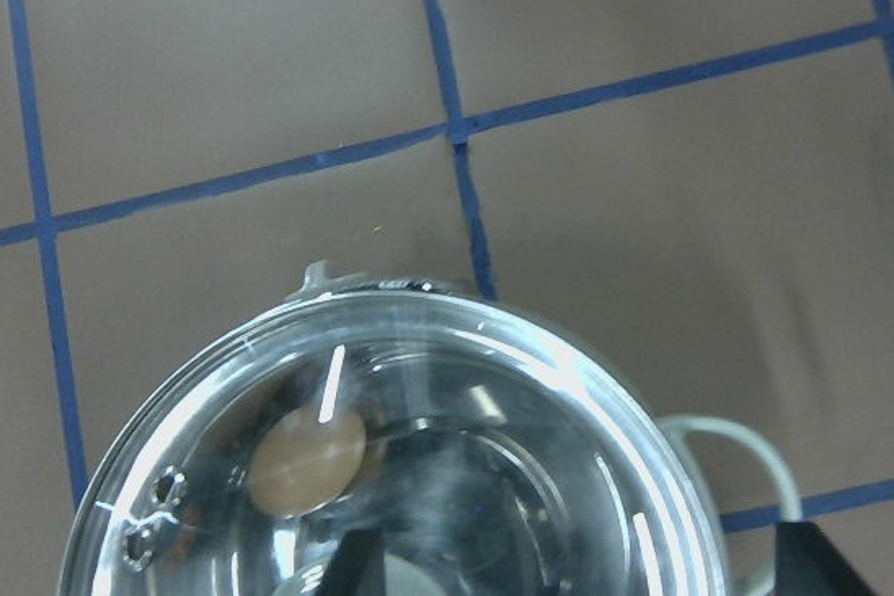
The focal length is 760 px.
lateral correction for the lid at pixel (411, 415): left
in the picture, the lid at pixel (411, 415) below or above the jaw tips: above
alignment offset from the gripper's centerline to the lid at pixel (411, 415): left: 0.064 metres, down: 0.031 metres
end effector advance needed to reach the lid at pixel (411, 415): 0.201 metres
